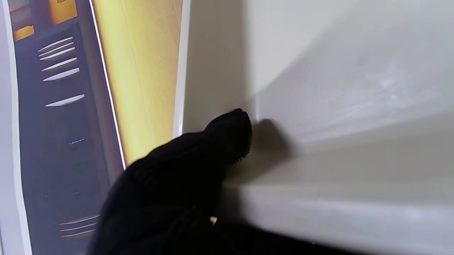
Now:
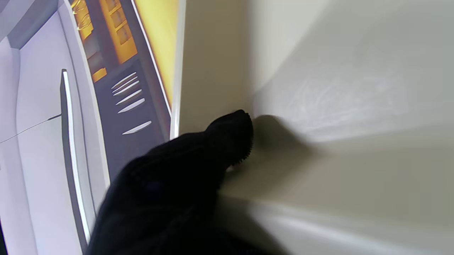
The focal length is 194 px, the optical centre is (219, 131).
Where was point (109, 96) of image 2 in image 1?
[35, 60]
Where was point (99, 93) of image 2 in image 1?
[19, 55]
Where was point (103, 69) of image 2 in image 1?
[30, 27]
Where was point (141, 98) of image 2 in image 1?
[75, 68]
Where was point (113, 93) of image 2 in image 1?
[40, 57]
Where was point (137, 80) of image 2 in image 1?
[73, 46]
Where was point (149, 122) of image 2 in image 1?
[82, 95]
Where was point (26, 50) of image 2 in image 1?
out of view
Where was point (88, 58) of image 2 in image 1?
[12, 11]
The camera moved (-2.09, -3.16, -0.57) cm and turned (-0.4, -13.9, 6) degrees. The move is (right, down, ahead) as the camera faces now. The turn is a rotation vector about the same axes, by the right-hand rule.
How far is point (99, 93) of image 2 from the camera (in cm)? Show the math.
Match in image 1: (19, 55)
Lens distortion: too large to triangulate
Estimated depth ≈ 56.7 cm
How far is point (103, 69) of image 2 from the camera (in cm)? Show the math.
Match in image 1: (30, 27)
Lens distortion: too large to triangulate
Estimated depth ≈ 56.3 cm
